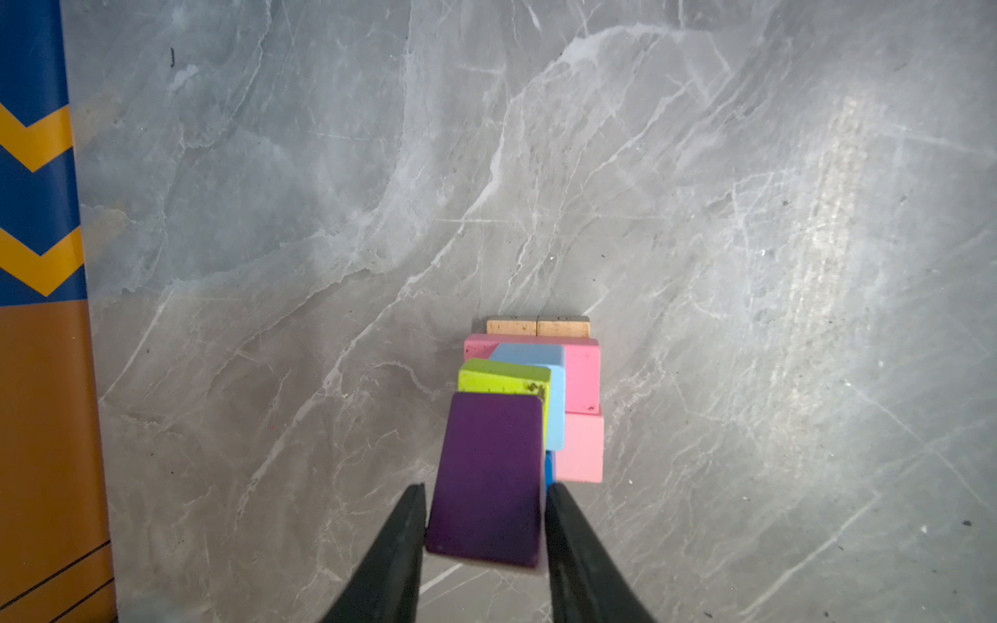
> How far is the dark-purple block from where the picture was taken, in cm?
9.1 cm
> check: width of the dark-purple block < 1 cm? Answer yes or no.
no
